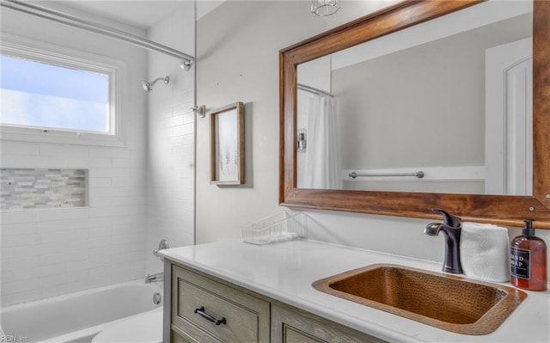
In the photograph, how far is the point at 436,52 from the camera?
1.22 metres

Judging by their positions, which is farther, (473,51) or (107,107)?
(107,107)

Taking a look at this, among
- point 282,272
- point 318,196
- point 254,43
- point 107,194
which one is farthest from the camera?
point 107,194

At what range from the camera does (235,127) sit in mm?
2074

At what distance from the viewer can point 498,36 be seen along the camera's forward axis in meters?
1.08

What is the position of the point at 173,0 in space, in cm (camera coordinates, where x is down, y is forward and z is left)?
(-131, 261, 78)

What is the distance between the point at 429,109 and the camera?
123cm

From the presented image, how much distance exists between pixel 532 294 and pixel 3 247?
2.96 metres

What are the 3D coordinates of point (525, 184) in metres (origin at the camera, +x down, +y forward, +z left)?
(0.04, 1.01, -0.74)

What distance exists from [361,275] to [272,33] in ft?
4.42

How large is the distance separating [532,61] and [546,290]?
2.13ft

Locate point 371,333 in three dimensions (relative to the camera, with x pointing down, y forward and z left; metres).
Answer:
(0.33, 0.70, -0.20)

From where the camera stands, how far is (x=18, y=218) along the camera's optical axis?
2.42 meters

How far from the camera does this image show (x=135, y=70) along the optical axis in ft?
9.90

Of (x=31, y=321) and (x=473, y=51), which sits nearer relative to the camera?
(x=473, y=51)

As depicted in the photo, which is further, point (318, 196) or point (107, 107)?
point (107, 107)

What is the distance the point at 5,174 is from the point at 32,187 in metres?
0.19

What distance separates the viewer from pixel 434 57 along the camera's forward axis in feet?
4.02

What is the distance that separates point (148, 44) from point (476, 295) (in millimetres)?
2249

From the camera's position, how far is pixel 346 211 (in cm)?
145

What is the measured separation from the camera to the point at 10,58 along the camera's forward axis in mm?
2453

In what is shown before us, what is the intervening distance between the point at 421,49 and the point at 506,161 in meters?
0.50

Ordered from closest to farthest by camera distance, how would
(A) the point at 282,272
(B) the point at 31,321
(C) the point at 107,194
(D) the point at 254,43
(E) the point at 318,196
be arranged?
1. (A) the point at 282,272
2. (E) the point at 318,196
3. (D) the point at 254,43
4. (B) the point at 31,321
5. (C) the point at 107,194
